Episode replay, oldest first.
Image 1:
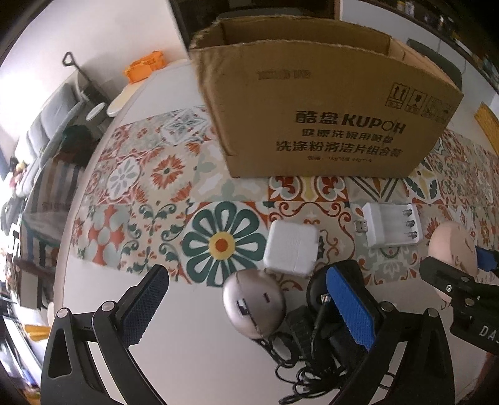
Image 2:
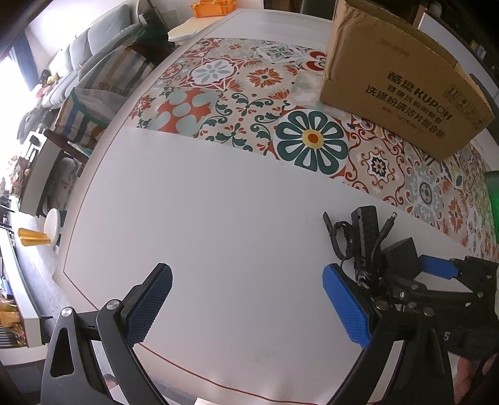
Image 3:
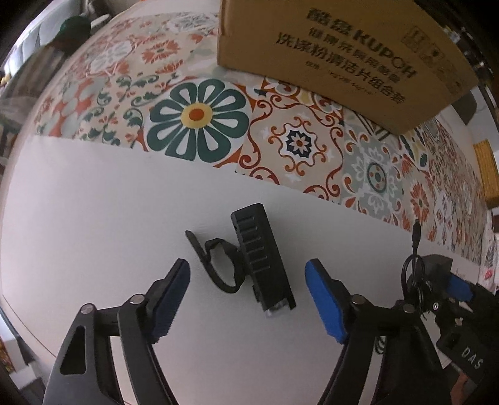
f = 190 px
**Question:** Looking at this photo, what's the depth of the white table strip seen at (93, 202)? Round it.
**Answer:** 0.12 metres.

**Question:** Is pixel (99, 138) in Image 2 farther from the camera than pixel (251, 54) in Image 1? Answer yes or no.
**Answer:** Yes.

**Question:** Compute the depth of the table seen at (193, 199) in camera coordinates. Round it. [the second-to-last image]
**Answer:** 0.20 metres.

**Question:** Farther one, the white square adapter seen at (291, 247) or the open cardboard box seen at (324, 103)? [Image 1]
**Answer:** The white square adapter.

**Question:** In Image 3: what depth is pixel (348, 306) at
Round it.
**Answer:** 0.07 metres.

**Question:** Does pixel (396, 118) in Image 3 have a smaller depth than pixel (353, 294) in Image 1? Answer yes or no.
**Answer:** No.

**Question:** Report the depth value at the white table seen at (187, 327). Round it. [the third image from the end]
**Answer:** 0.16 metres.

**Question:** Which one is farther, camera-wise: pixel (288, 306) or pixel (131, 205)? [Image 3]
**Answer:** Pixel (131, 205).

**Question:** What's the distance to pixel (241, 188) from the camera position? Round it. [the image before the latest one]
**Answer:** 0.20 metres.

